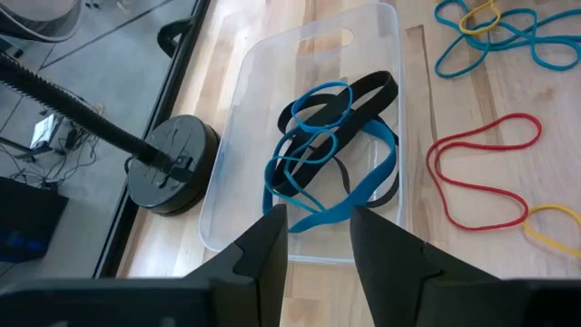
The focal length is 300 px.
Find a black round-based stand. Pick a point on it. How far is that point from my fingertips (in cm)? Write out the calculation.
Where the fingertips would meet: at (320, 217), depth ≈ 11.0 cm
Black round-based stand: at (166, 192), depth ≈ 32.4 cm
Forward = object depth − fingertip depth = 32.4 − 11.0 = 21.4 cm
Right of the fingertips ≈ -15.0 cm
Down from the fingertips ≈ 0.9 cm
Distance = √(forward² + right² + down²) = √(21.4² + (-15.0)² + 0.9²) = 26.1 cm
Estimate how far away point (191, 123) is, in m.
0.359
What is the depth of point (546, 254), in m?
0.176
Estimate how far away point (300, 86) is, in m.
0.342
